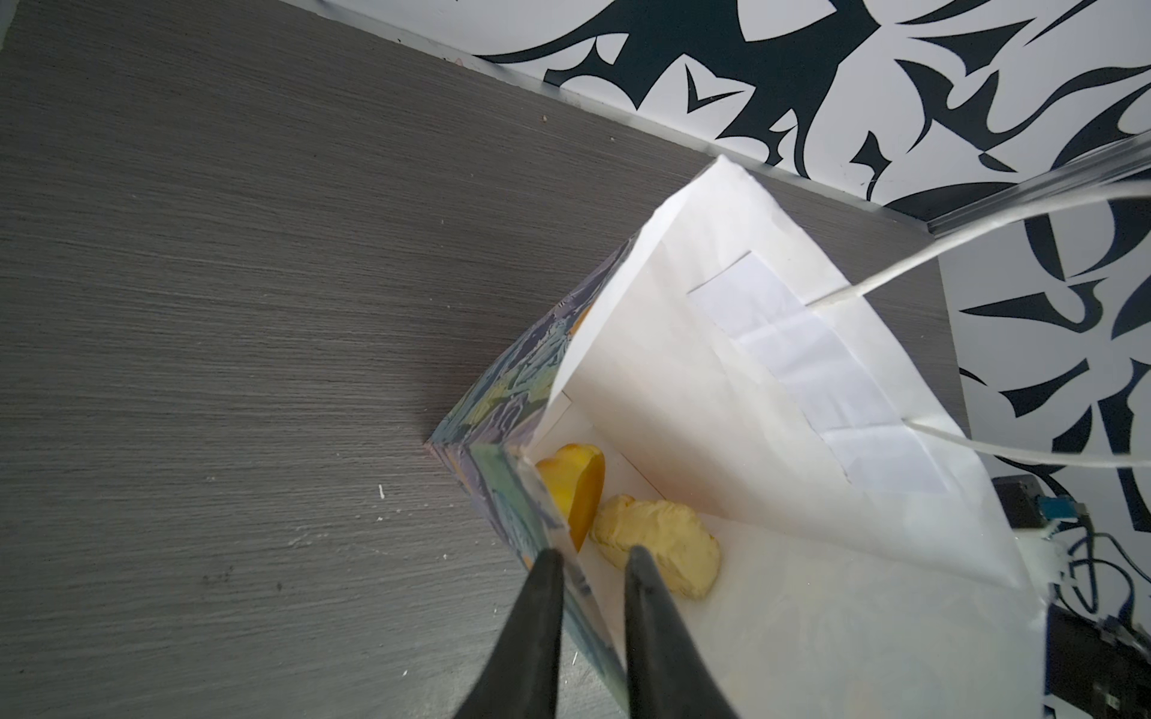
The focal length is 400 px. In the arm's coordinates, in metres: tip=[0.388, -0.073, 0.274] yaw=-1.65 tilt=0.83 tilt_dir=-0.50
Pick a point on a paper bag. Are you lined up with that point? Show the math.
Paper bag: pixel (715, 399)
Where the gripper would land if lowered vertically: (576, 573)
Error right in the picture ≈ 0.109 m
Error up in the picture ≈ 0.057 m
Picture right, in the arm's axes = (cos(yaw), sin(yaw)) = (cos(-1.65), sin(-1.65)) = (-0.079, -0.997)
Picture up, in the arm's axes = (-sin(yaw), cos(yaw)) = (0.997, -0.079)
Move = error right * picture right + error up * picture up = 0.109 * (-0.079, -0.997) + 0.057 * (0.997, -0.079) = (0.048, -0.113) m
Goal = tip + move = (0.388, -0.073) + (0.048, -0.113) = (0.436, -0.186) m
Distance to move = sqrt(0.048^2 + (-0.113)^2) = 0.123 m
Lined up (within 0.02 m)? 0.123 >= 0.02, so no
